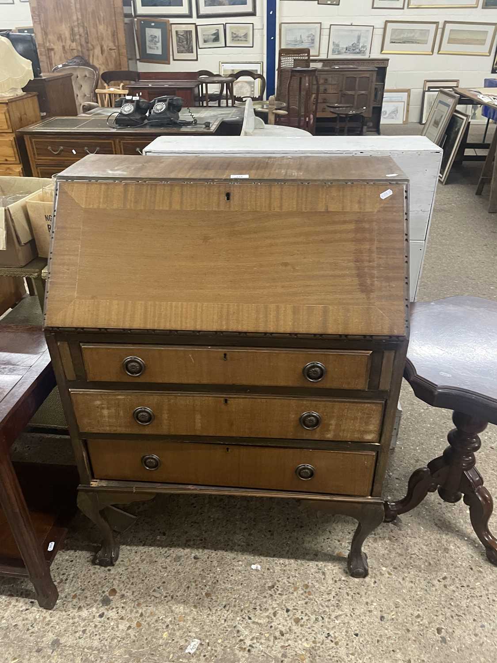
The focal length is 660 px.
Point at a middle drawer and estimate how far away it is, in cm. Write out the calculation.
Location: (226, 416)
Edges: (75, 410), (380, 421)
Apparent size = sqrt((380 - 75)^2 + (421 - 410)^2) = 305 px
Physical size ≈ 68.6 cm
Distance from the camera = focal length * physical size / apparent size = 660 * 68.6 / 305 = 148.4 cm
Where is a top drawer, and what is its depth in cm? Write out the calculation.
Location: (226, 366)
Edges: (83, 360), (368, 370)
Apparent size = sqrt((368 - 83)^2 + (370 - 360)^2) = 285 px
Physical size ≈ 60.8 cm
Distance from the camera = focal length * physical size / apparent size = 660 * 60.8 / 285 = 140.8 cm
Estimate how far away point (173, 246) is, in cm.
138.3
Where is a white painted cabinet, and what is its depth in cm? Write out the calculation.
Location: (336, 146)
Edges: (156, 138), (434, 191)
Apparent size = sqrt((434 - 156)^2 + (191 - 138)^2) = 283 px
Physical size ≈ 80.5 cm
Distance from the camera = focal length * physical size / apparent size = 660 * 80.5 / 283 = 187.7 cm
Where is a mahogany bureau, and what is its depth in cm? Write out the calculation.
Location: (230, 331)
Edges: (164, 158), (356, 576)
Apparent size = sqrt((356 - 164)^2 + (576 - 158)^2) = 460 px
Physical size ≈ 96.4 cm
Distance from the camera = focal length * physical size / apparent size = 660 * 96.4 / 460 = 138.3 cm
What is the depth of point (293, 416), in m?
1.48
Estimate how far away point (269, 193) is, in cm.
136.9
